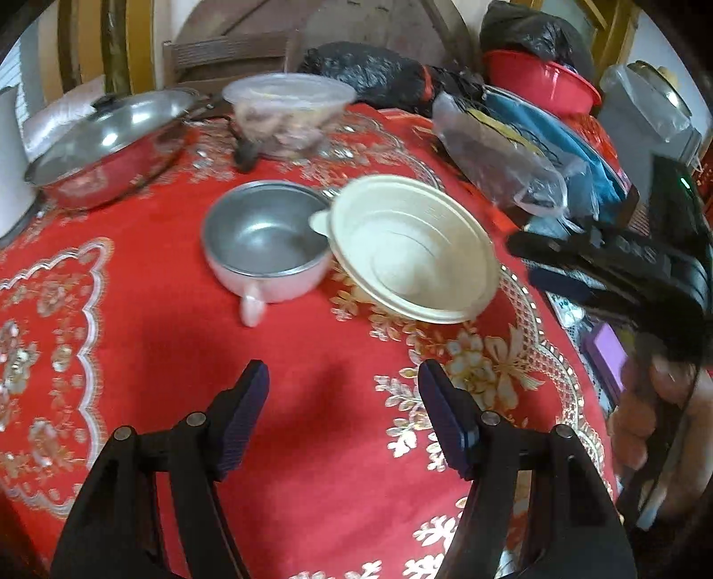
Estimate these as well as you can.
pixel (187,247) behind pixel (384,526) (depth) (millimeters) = 93
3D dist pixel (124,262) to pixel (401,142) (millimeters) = 426
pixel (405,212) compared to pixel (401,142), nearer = pixel (405,212)
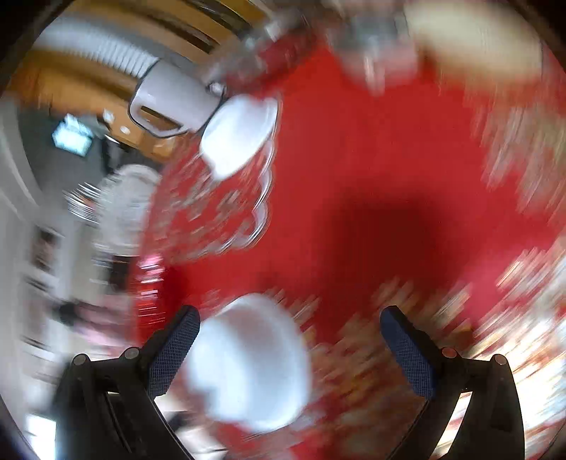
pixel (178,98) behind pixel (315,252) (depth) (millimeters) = 226
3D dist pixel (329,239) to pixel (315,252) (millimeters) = 17
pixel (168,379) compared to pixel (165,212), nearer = pixel (168,379)
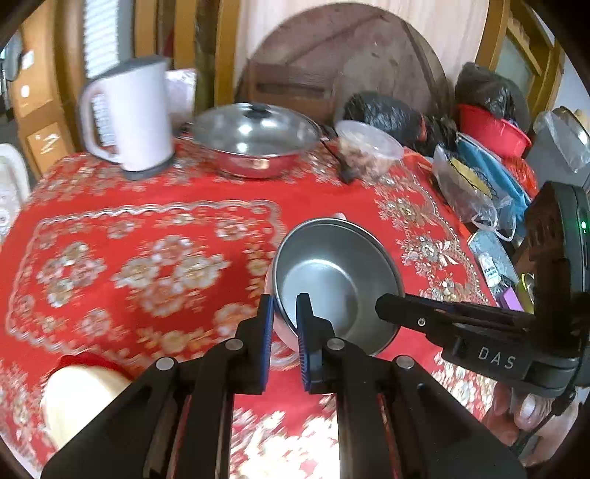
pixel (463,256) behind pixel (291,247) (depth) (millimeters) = 238
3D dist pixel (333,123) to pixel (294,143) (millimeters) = 611
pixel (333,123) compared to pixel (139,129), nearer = pixel (139,129)
